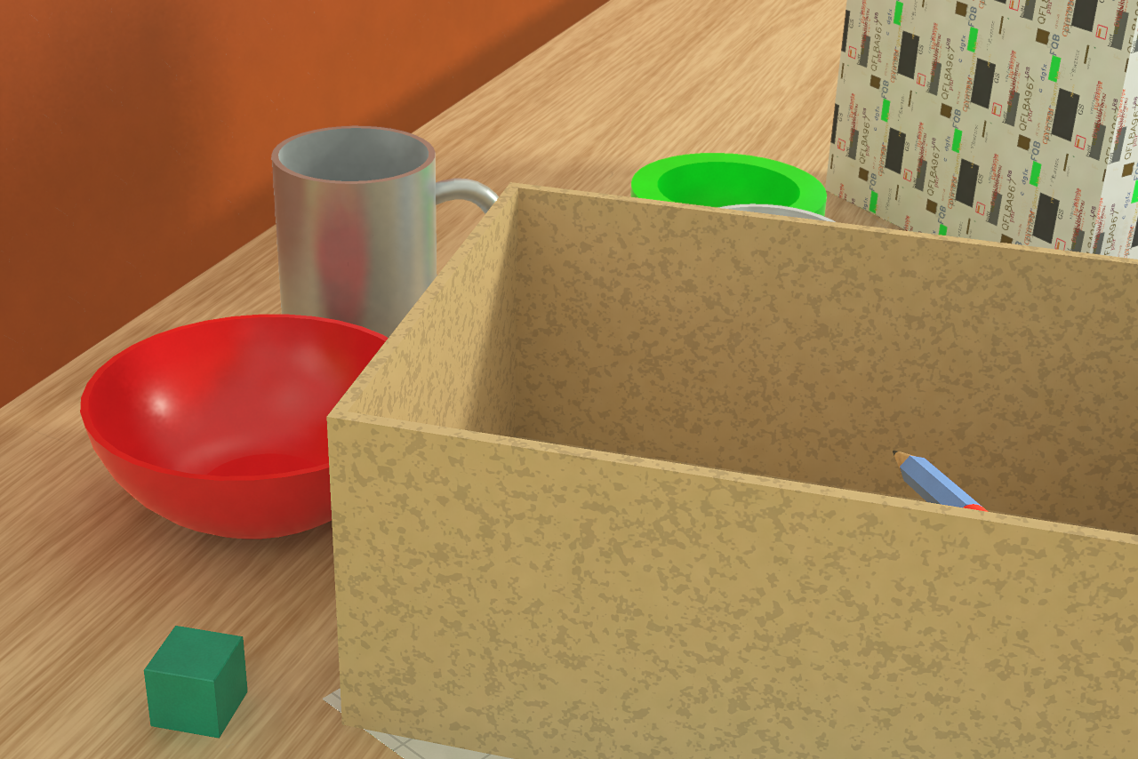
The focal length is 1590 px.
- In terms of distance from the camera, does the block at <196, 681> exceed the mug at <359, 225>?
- No
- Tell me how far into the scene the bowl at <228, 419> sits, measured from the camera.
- I'd say 68.7 cm.
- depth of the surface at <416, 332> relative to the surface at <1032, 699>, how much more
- Roughly 7.5 cm farther from the camera.
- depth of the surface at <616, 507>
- I'd estimate 46.8 cm.
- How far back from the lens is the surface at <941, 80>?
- It's about 87.1 cm away.
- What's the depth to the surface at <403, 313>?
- Its depth is about 72.2 cm.
